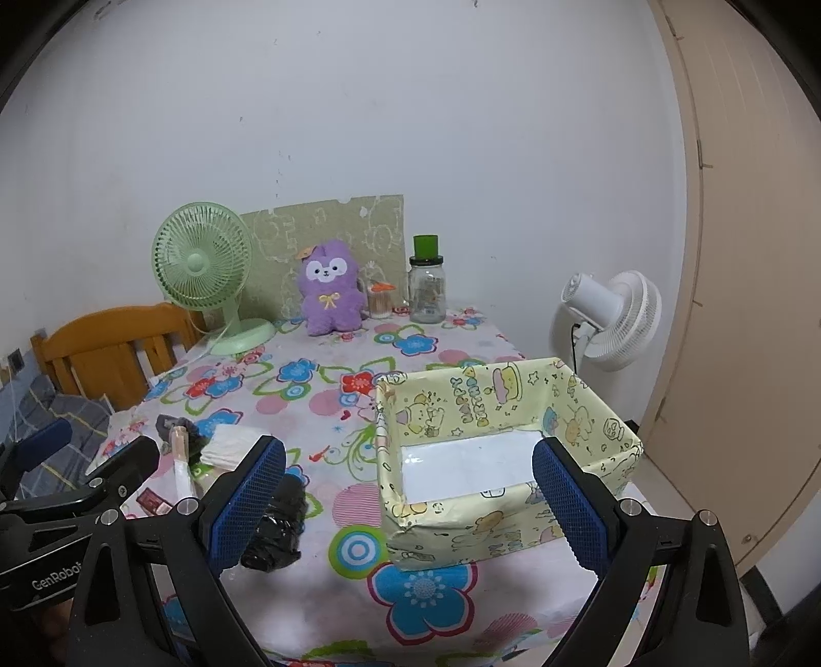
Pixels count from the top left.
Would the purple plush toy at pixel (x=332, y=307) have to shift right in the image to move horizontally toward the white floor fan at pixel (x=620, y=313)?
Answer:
yes
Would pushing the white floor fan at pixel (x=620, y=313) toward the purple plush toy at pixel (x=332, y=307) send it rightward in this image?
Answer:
no
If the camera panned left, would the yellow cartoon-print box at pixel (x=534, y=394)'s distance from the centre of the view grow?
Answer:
yes
